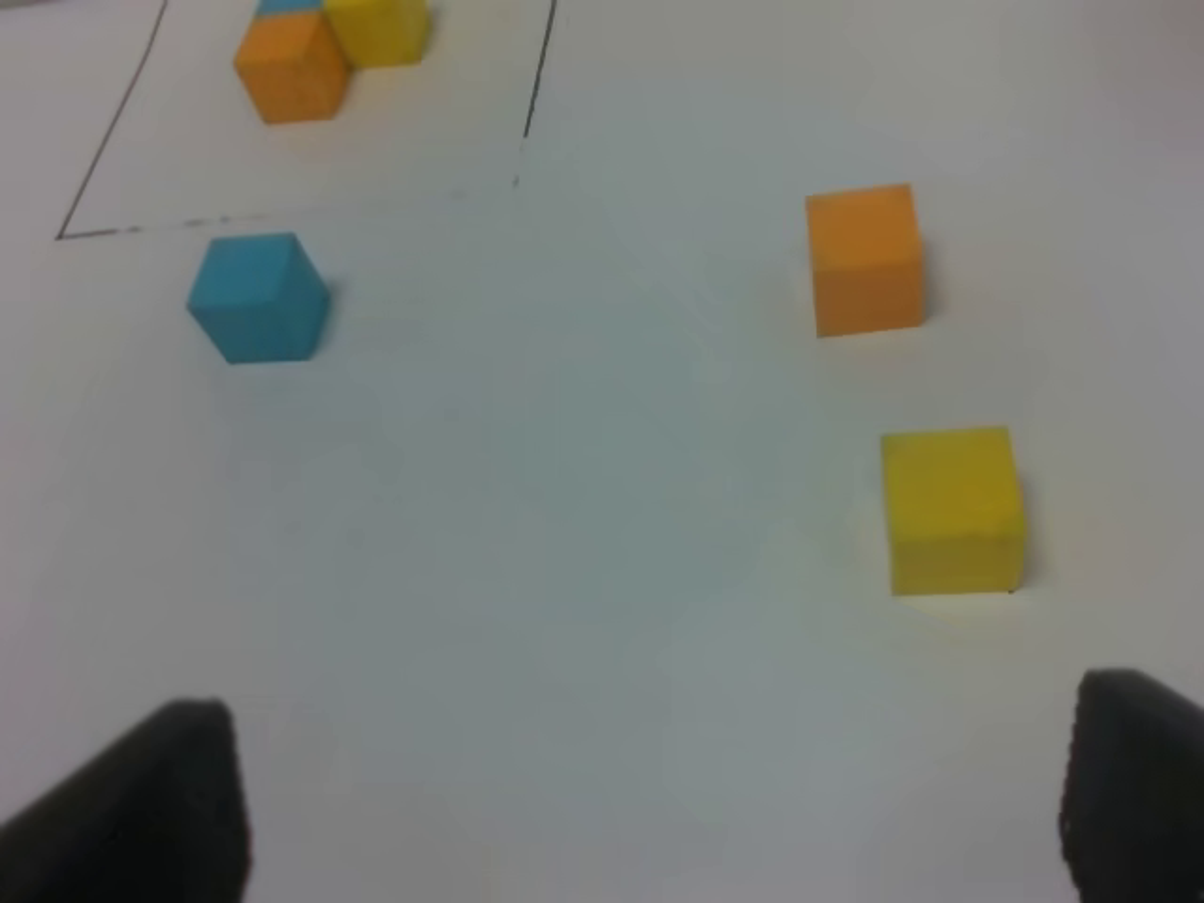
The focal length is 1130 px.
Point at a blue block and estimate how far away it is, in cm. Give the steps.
Position in the image: (260, 300)
Edge pixels: (188, 302), (327, 295)
Size in pixels = √((327 − 188)² + (302 − 295)²) = 139 px
Actual size ≈ 6.1 cm
Distance = focal length × actual size ÷ size in pixels = 1130 × 6.1 ÷ 139 = 49.6 cm
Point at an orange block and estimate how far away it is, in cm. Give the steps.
Position in the image: (868, 253)
Edge pixels: (861, 191), (872, 330)
Size in pixels = √((872 − 861)² + (330 − 191)²) = 139 px
Actual size ≈ 5.4 cm
Distance = focal length × actual size ÷ size in pixels = 1130 × 5.4 ÷ 139 = 43.9 cm
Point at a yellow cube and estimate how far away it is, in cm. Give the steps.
Position in the image: (954, 499)
Edge pixels: (949, 431), (960, 592)
Size in pixels = √((960 − 949)² + (592 − 431)²) = 161 px
Actual size ≈ 5.3 cm
Distance = focal length × actual size ÷ size in pixels = 1130 × 5.3 ÷ 161 = 37.2 cm
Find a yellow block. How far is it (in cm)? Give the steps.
Position in the image: (382, 32)
Edge pixels: (337, 33), (427, 33)
Size in pixels = 427 − 337 = 90 px
Actual size ≈ 4.9 cm
Distance = focal length × actual size ÷ size in pixels = 1130 × 4.9 ÷ 90 = 61.5 cm
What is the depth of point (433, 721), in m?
0.39
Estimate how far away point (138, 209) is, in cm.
60.7
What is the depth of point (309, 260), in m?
0.51
